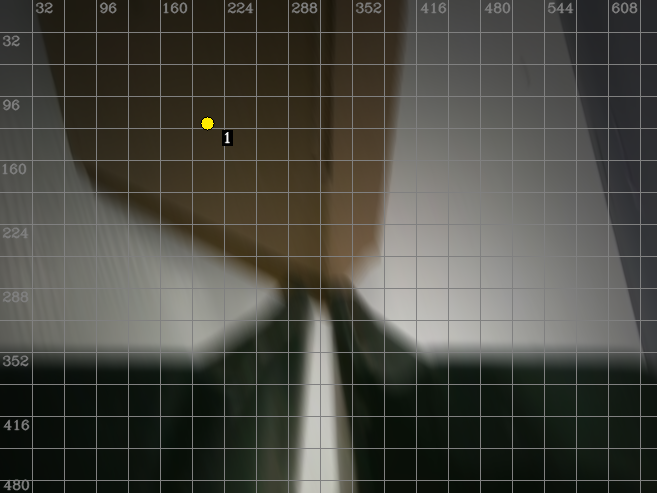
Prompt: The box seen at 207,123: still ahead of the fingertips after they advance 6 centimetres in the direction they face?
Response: No.

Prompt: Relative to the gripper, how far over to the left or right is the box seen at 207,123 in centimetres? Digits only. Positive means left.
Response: 4.2

